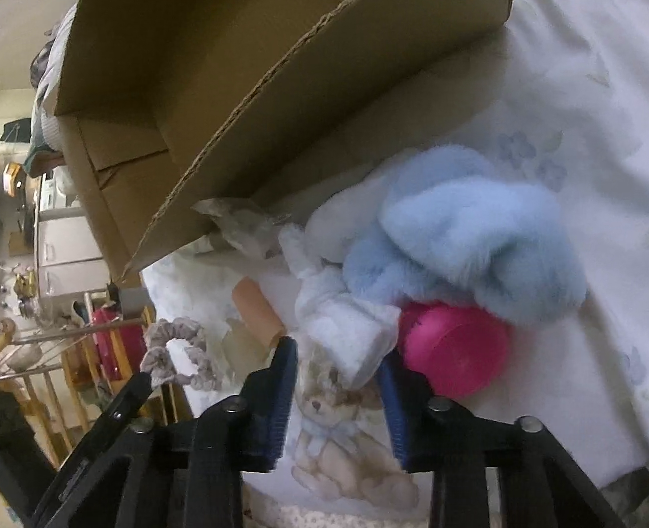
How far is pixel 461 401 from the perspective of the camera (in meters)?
0.122

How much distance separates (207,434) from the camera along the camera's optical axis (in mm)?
65

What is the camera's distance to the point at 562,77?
2.95 inches

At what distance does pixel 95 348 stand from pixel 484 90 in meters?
2.209

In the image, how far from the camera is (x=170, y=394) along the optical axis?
1.015m

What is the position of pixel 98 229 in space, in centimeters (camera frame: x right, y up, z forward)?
(-17.9, 2.8, 19.3)

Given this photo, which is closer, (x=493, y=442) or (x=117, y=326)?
(x=493, y=442)

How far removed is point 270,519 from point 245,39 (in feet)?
1.591

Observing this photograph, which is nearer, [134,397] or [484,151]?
[484,151]

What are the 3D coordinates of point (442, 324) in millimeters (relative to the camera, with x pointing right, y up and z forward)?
(39, -20, 96)

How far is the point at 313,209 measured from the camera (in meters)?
0.164

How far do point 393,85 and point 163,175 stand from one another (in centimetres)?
22.0

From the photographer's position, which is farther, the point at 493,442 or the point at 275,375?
the point at 275,375

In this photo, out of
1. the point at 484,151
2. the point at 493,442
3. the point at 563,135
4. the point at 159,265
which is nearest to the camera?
the point at 493,442

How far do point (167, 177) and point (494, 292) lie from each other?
27.8cm

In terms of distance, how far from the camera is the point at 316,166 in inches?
6.53

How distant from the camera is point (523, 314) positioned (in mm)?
62

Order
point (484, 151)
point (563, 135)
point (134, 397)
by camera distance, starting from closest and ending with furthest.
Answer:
point (563, 135) → point (484, 151) → point (134, 397)

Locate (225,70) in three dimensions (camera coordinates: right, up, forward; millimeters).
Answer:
(-74, 141, 183)

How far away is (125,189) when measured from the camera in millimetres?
218

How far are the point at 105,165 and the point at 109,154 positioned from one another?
0.041 ft

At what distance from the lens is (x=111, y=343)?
152.6 cm

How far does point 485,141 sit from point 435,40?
46 mm
